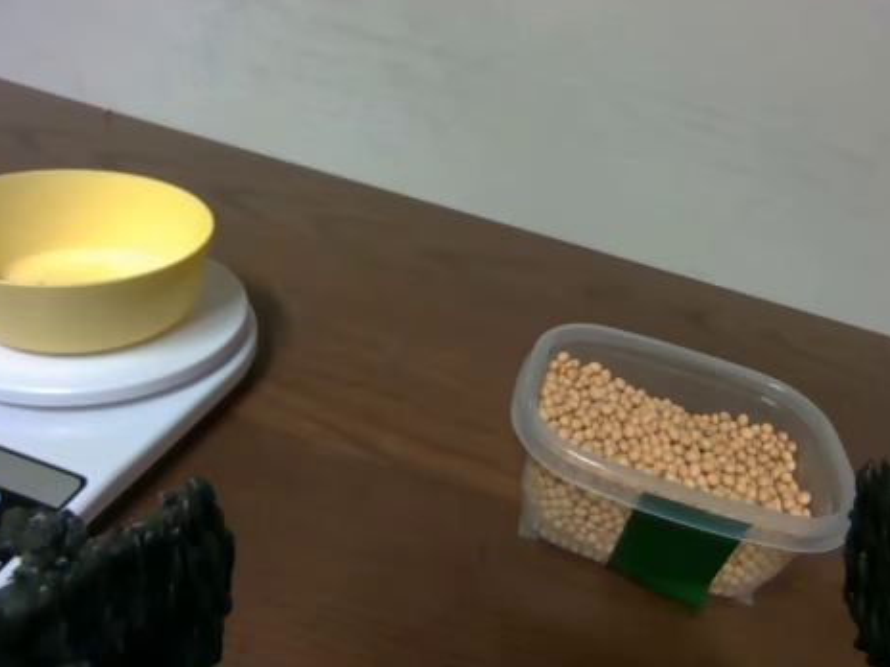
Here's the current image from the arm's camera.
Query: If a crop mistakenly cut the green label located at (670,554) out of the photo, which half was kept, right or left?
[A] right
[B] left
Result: [B] left
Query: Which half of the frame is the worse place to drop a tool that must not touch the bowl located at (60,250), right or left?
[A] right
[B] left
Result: [B] left
